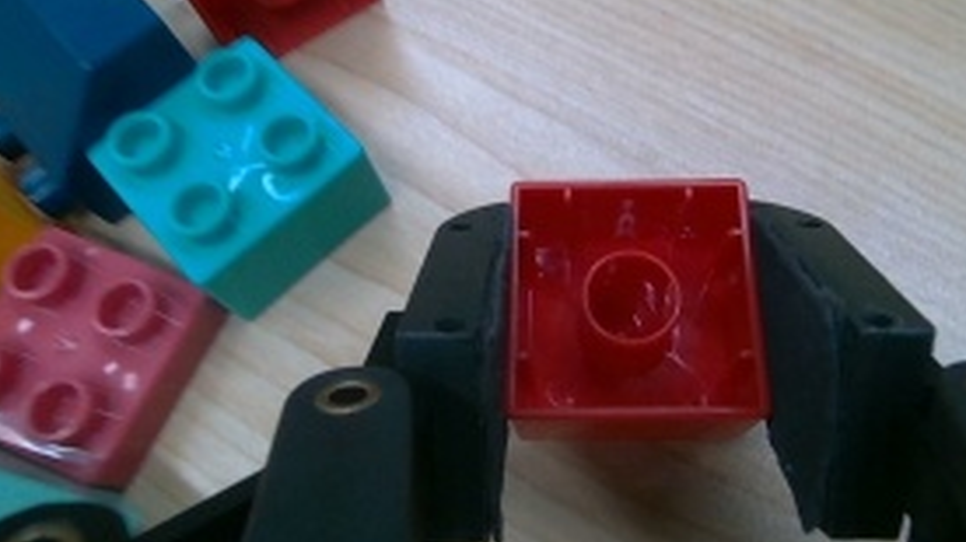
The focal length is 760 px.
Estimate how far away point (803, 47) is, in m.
0.144
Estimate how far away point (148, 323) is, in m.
0.112
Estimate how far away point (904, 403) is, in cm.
7.1
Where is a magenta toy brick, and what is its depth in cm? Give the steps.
Position in the image: (61, 375)
Endpoints: (25, 452), (118, 252)
Apparent size = √((118 − 25)² + (452 − 252)²) = 221 px
Actual size ≈ 3.1 cm
Depth = focal length × actual size / apparent size = 760 × 3.1 / 221 = 10.7 cm
